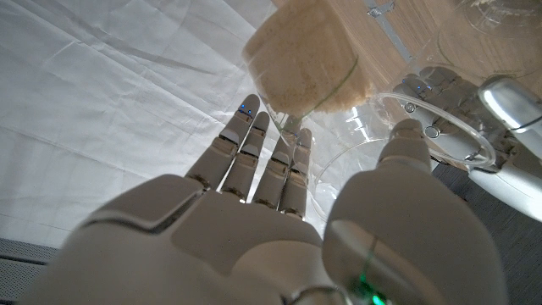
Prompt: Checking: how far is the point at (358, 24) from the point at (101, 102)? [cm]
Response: 60.3 centimetres

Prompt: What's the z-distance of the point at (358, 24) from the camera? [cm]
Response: 35.5 centimetres

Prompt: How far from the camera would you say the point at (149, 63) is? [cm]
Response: 46.0 centimetres

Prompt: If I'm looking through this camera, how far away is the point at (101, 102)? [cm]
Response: 46.2 centimetres

